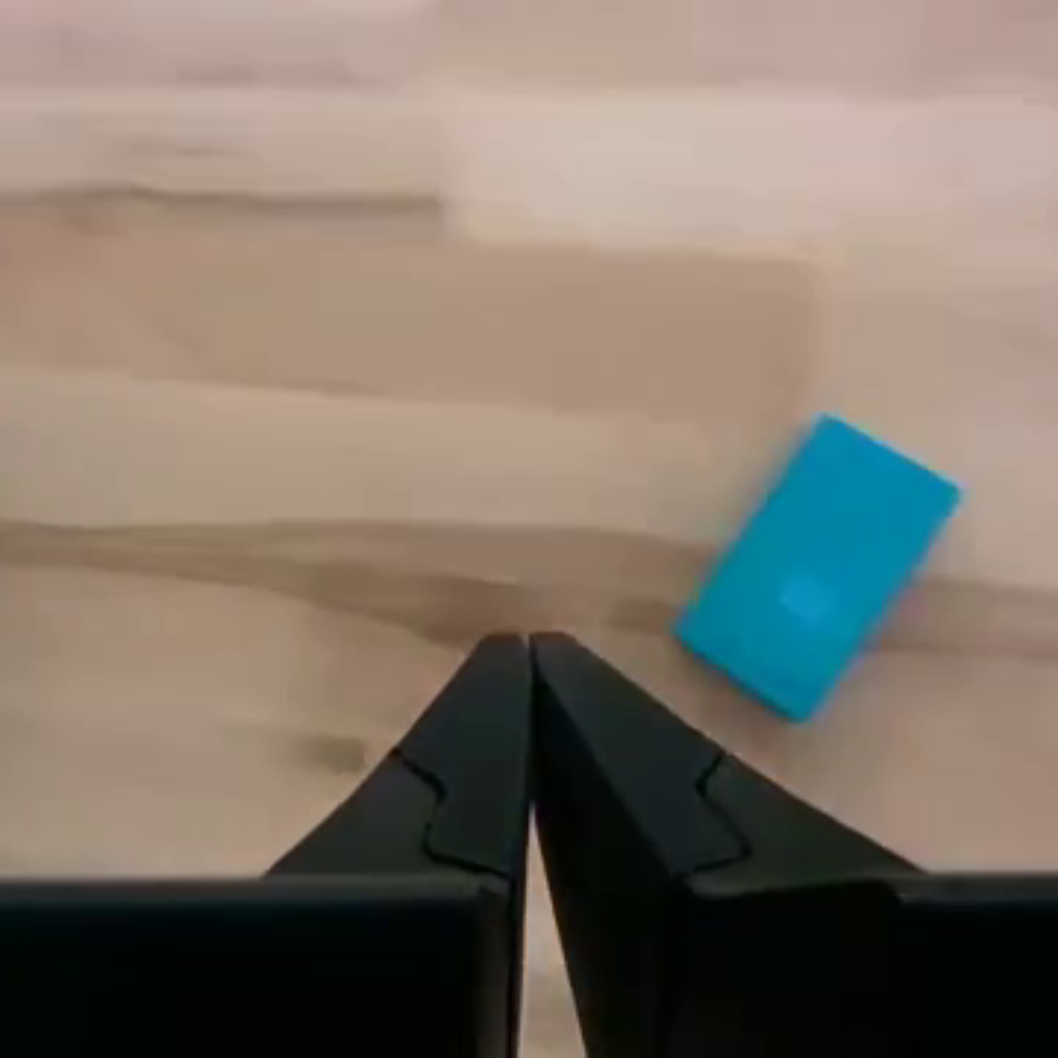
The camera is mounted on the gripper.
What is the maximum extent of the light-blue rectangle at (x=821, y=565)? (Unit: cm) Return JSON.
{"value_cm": 6}
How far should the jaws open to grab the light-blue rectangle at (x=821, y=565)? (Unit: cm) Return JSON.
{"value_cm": 4}
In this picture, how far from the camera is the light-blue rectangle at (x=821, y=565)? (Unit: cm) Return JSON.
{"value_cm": 22}
